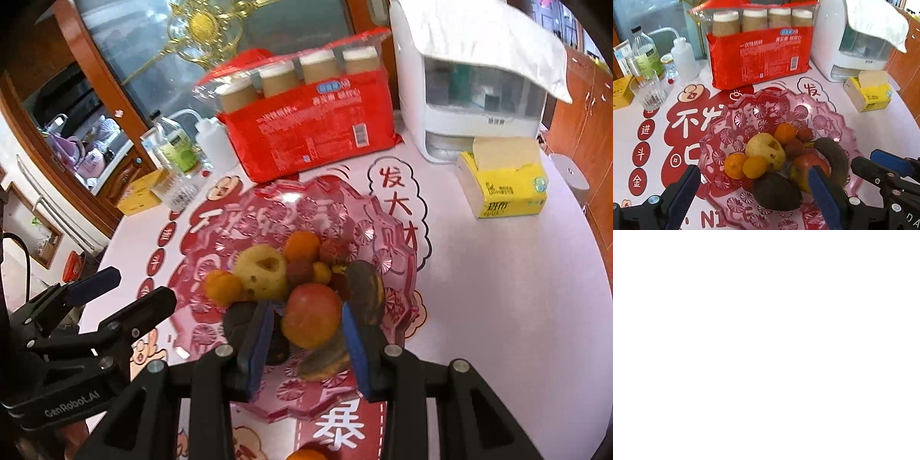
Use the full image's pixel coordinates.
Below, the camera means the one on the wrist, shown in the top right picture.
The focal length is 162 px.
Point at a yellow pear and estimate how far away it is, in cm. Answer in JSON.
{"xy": [765, 147], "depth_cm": 25.2}
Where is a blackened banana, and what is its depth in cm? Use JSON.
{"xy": [833, 157], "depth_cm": 24.4}
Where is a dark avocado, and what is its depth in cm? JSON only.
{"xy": [776, 191], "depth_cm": 21.3}
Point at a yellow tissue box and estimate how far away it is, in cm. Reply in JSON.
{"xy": [869, 93], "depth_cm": 34.8}
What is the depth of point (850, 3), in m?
0.23
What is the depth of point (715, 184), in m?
0.22
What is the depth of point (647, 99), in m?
0.35
